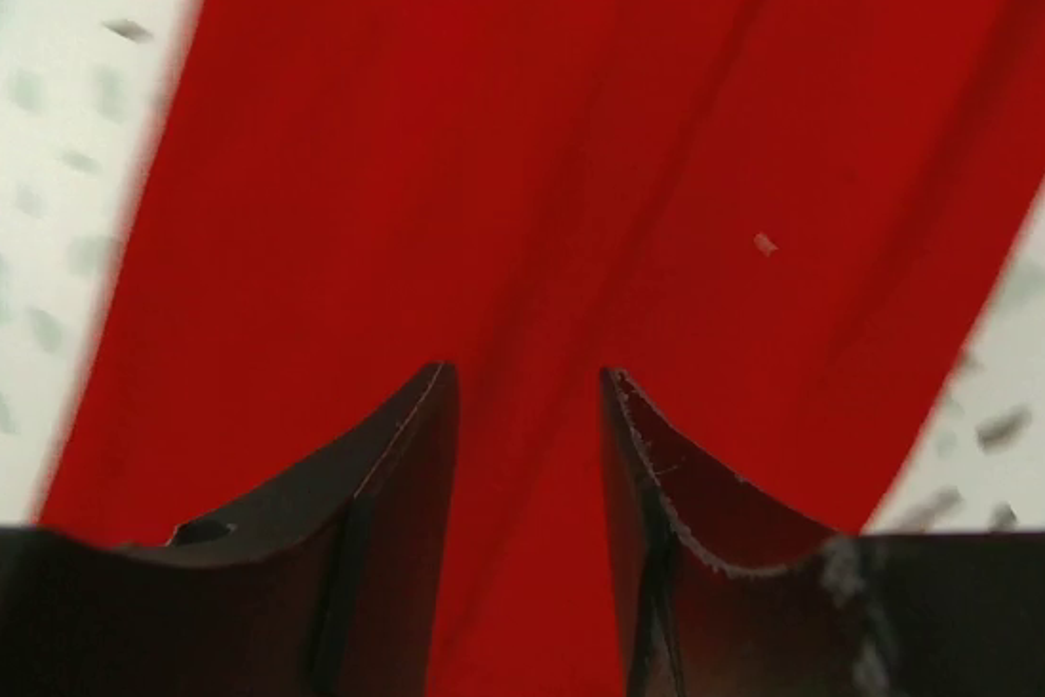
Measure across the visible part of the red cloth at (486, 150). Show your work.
Actual span ≈ 22.6 cm
Opposite edges: (189, 55), (978, 307)
Span in pixels = √((978 - 189)² + (307 - 55)²) = 828 px
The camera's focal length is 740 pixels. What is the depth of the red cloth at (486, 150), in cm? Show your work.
Depth = focal length · actual span / span in pixels = 740 · 22.6 / 828 = 20.2 cm
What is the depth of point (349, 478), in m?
0.088
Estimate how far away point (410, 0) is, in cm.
19.3
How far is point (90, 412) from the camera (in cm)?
21.7
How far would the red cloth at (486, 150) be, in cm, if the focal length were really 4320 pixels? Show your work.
Depth = focal length · actual span / span in pixels = 4320 · 22.6 / 828 = 117.9 cm
